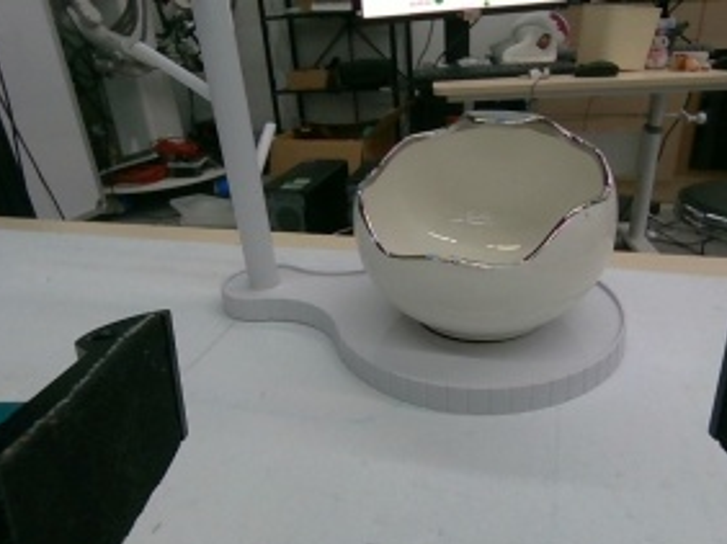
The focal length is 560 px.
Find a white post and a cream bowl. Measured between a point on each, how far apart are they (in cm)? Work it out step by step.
White post: at (228, 143), depth: about 33.1 cm
Cream bowl: at (485, 225), depth: about 34.1 cm
Gap in the image plane: about 16.1 cm
Depth gap = 34.1 - 33.1 = 1.0 cm
Distance = sqrt(gap in the image plane^2 + depth gap^2) = sqrt(16.1^2 + 1.0^2) = 16.1 cm
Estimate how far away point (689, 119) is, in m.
2.000
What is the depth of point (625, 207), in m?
2.090
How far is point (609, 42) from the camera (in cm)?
140.0
